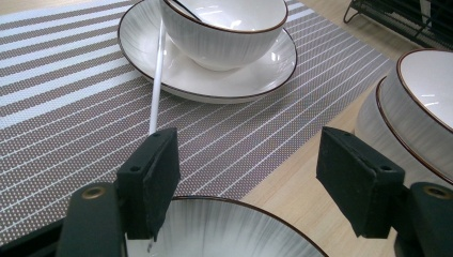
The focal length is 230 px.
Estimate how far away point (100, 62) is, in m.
0.231
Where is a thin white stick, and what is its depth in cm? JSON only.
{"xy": [160, 46], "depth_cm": 20.2}
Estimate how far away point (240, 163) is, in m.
0.193
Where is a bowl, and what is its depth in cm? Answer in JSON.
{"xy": [225, 41], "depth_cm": 17.8}
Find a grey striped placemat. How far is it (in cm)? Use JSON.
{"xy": [76, 93], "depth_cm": 20.3}
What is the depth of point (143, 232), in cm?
6.9
